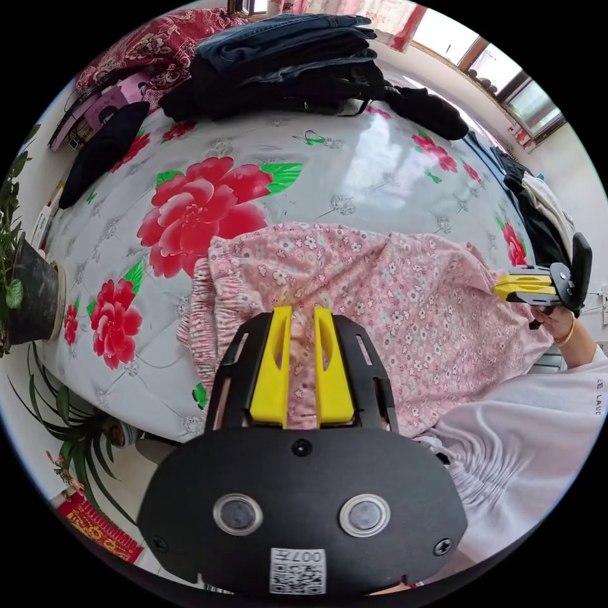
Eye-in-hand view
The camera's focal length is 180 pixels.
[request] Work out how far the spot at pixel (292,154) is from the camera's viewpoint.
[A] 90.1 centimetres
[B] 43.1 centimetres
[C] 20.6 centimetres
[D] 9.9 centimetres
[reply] [C]
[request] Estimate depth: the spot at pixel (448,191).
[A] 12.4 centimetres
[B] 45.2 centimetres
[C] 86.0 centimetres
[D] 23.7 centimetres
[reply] [D]
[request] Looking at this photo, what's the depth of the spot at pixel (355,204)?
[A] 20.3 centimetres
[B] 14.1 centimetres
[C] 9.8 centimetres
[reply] [A]
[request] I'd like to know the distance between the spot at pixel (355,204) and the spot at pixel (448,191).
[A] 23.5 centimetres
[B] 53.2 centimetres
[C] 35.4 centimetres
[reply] [A]
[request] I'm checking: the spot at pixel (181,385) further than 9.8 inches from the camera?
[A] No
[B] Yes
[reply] [A]
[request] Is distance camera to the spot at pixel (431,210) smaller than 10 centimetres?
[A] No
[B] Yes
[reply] [A]
